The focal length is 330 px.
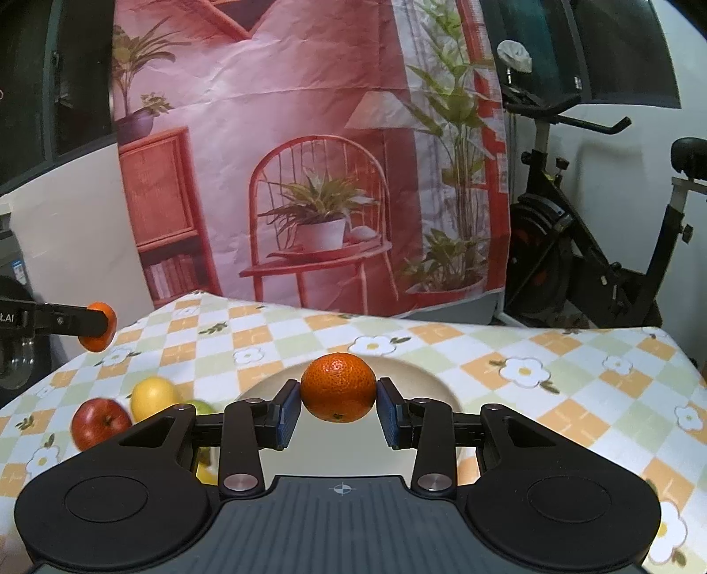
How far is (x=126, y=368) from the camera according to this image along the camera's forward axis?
39.9 centimetres

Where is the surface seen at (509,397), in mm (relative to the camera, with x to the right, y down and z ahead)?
(160, 83, 272)

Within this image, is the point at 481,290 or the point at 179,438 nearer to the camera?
the point at 179,438

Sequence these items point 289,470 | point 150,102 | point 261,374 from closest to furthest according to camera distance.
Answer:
1. point 289,470
2. point 261,374
3. point 150,102

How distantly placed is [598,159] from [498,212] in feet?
1.78

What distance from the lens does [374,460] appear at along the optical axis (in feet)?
0.76

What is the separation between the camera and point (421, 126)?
0.89 m

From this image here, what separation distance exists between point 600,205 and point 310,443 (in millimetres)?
1396

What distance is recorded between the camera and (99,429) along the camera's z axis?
219mm

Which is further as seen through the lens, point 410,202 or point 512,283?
point 512,283

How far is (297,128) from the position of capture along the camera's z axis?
2.617ft

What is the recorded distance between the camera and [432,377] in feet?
0.91

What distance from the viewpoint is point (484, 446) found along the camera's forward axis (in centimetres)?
8.0

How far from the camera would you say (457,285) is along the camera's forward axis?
3.706ft

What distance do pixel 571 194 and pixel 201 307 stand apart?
1457 mm

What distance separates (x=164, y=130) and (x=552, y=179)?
49.46 inches

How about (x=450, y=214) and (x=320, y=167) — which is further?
(x=450, y=214)

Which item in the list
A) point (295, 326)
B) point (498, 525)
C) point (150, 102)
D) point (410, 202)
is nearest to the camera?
point (498, 525)

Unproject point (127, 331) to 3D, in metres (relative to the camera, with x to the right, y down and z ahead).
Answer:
(-0.392, 0.044, 0.524)

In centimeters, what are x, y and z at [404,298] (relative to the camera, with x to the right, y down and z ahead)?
(21.9, -3.2, 108.8)

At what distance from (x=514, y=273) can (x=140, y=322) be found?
130.2 cm

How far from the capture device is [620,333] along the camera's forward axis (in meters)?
0.32

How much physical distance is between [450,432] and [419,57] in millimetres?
1121
